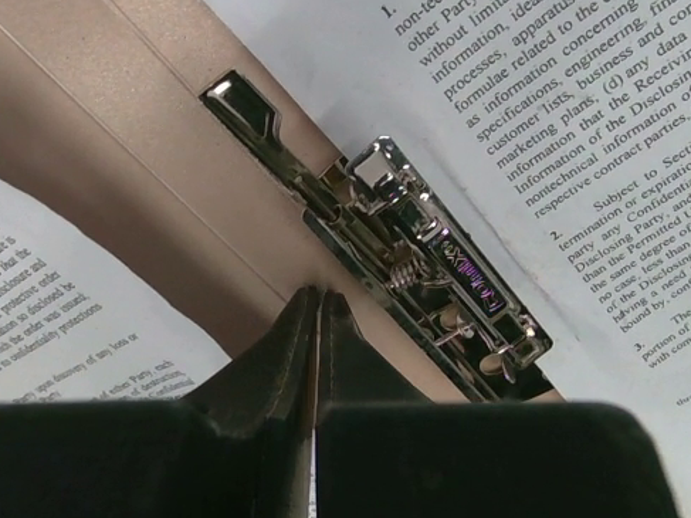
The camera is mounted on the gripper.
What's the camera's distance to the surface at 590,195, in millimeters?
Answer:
The depth is 136 mm.
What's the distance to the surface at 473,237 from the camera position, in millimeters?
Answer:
Its depth is about 142 mm.
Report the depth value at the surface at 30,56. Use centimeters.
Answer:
It's roughly 11.6 cm from the lens.
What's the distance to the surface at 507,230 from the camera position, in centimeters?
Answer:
It's about 14.1 cm away.
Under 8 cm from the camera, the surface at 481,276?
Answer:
no
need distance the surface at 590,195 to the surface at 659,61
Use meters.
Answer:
Just about 0.033 m.
